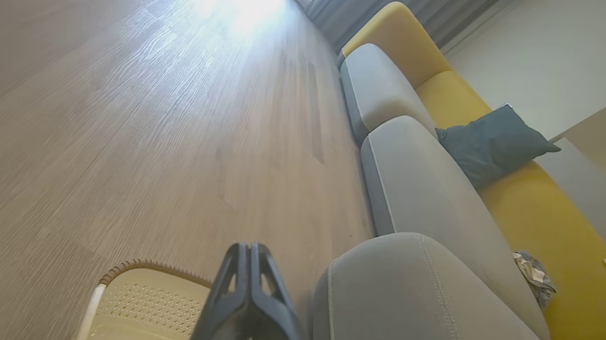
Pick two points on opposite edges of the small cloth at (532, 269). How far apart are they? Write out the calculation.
Real size ≈ 18.8 cm
Endpoints: (522, 250), (549, 300)
Size in the image = sqrt((549 - 522)^2 + (300 - 250)^2) = 57 px
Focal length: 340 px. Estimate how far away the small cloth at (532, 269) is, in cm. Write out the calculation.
Depth = focal length * real size / size in the image = 340 * 18.8 / 57 = 112.1 cm
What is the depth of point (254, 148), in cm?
108.6
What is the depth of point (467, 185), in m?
1.488
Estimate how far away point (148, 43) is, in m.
0.987
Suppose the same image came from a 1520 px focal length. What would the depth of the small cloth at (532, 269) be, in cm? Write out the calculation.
Depth = focal length * real size / size in the image = 1520 * 18.8 / 57 = 501.3 cm
